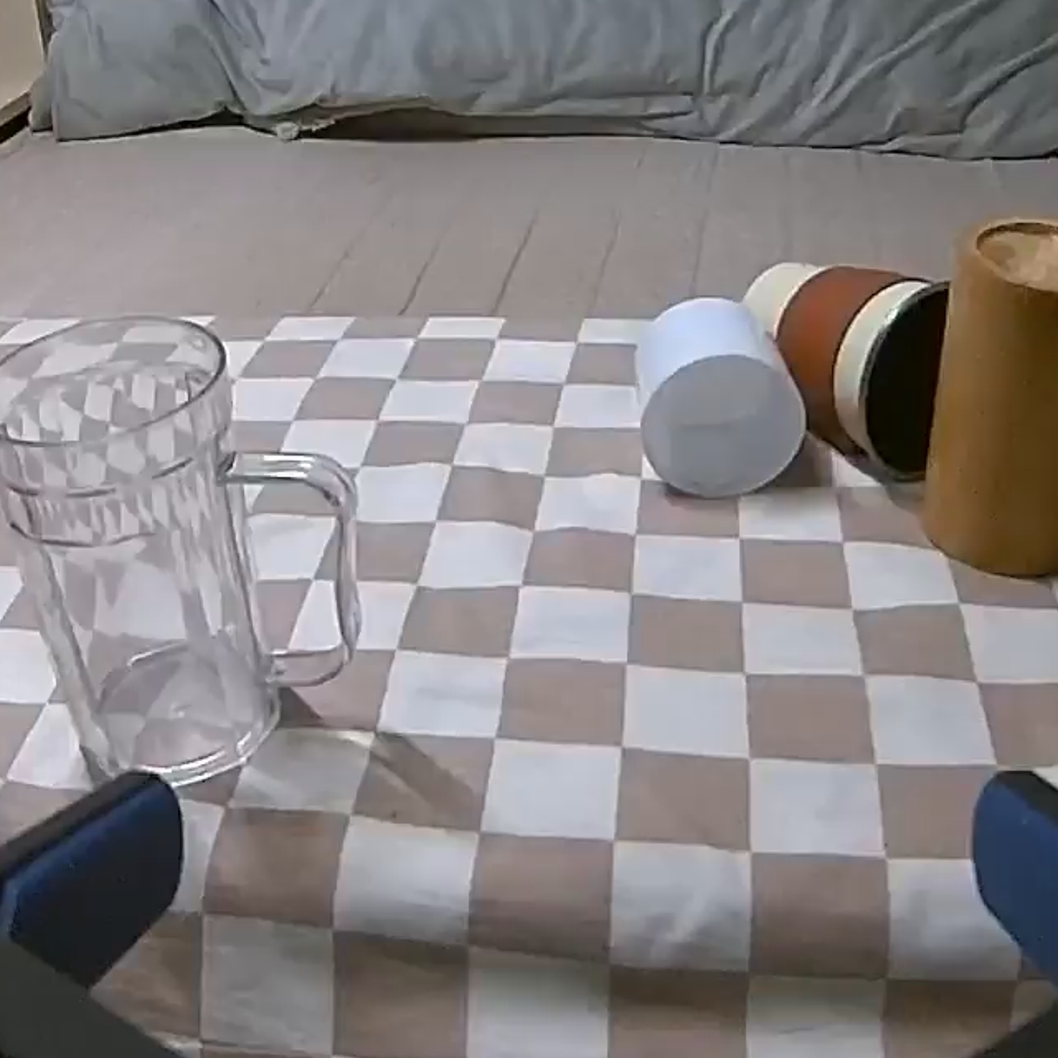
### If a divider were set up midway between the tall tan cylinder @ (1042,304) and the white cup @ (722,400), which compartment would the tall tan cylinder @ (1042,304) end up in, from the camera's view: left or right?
right

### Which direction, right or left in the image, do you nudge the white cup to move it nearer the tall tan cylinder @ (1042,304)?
right

